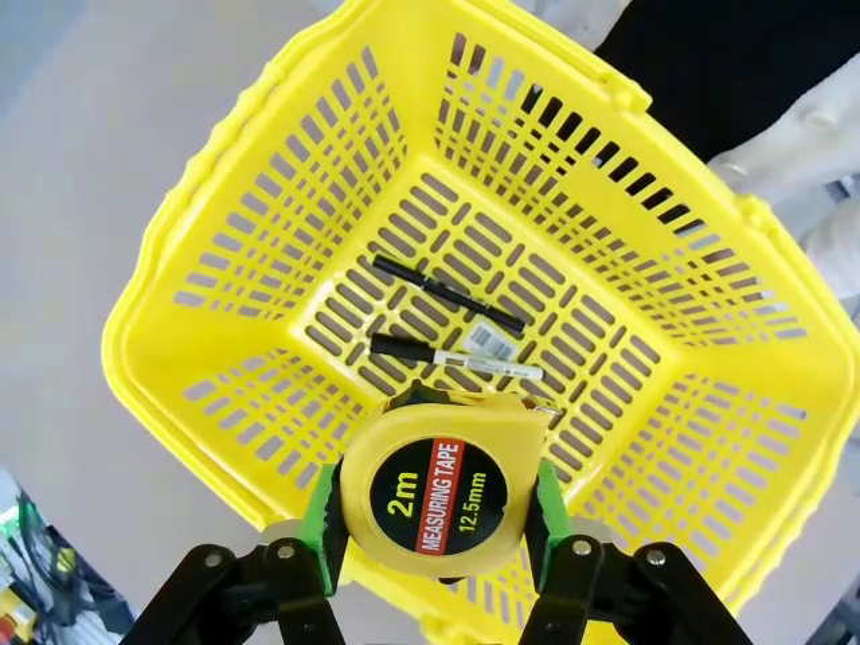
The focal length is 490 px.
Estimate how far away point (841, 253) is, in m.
0.341
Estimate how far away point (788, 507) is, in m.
0.204
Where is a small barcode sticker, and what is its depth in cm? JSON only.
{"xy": [485, 341], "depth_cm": 37.9}
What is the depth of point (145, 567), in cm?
39.5
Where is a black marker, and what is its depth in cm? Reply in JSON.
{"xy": [383, 262], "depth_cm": 36.7}
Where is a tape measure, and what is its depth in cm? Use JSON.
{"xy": [440, 464], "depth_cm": 13.0}
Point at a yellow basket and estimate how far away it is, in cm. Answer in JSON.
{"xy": [444, 135], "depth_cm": 32.8}
